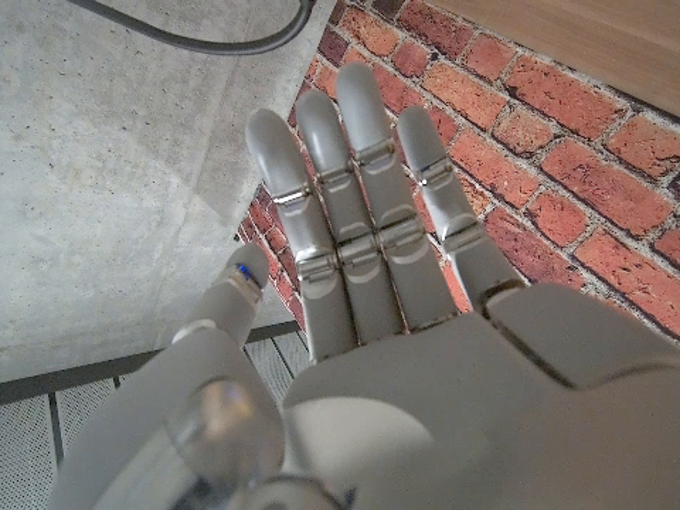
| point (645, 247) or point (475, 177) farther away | Point (475, 177) |
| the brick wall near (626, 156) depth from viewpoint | 19 inches |
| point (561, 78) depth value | 21 inches |
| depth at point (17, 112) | 27 inches |
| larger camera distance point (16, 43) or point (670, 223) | Point (16, 43) |
